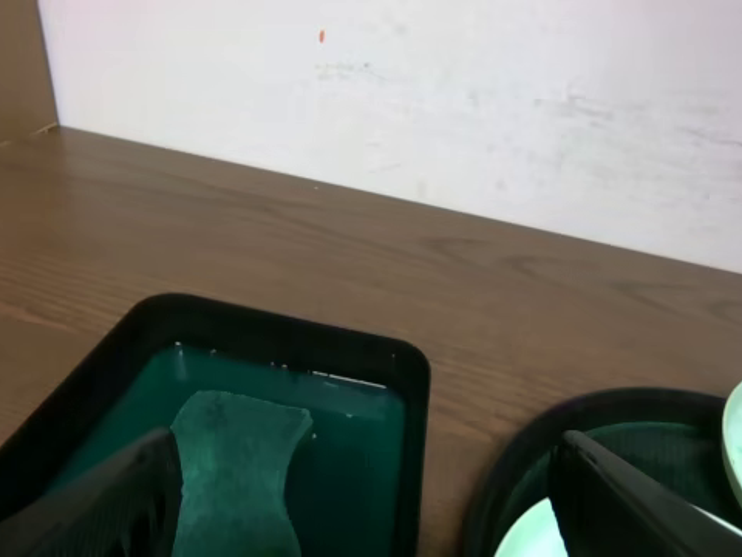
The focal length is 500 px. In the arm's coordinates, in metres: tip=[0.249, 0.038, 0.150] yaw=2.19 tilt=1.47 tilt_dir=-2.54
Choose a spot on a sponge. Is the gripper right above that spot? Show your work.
Sponge: at (241, 432)
Spot straight below the gripper: below the picture
Offset right in the picture ≈ -0.043 m
Offset up in the picture ≈ 0.110 m
Picture right, in the arm's axes = (cos(yaw), sin(yaw)) = (cos(2.19), sin(2.19)) = (-0.580, 0.814)
Picture up, in the arm's axes = (-sin(yaw), cos(yaw)) = (-0.814, -0.580)
Move = offset right · picture right + offset up · picture up = -0.043 · (-0.580, 0.814) + 0.110 · (-0.814, -0.580) = (-0.065, -0.099) m
Goal = tip + move = (0.249, 0.038) + (-0.065, -0.099) = (0.184, -0.061) m
Distance to move = √((-0.065)² + (-0.099)²) = 0.118 m
Lined up (within 0.02 m)? 0.118 ≥ 0.02, so no
